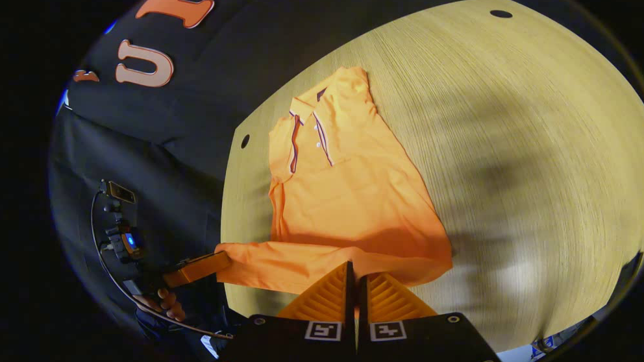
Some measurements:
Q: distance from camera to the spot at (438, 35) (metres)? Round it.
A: 0.25 m
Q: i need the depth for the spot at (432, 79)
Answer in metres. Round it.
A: 0.25 m
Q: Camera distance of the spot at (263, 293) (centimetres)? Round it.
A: 36 cm
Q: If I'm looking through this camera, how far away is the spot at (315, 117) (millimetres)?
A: 389 mm
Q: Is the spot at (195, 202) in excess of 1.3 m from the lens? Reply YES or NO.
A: NO
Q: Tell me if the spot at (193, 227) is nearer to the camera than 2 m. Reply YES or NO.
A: YES
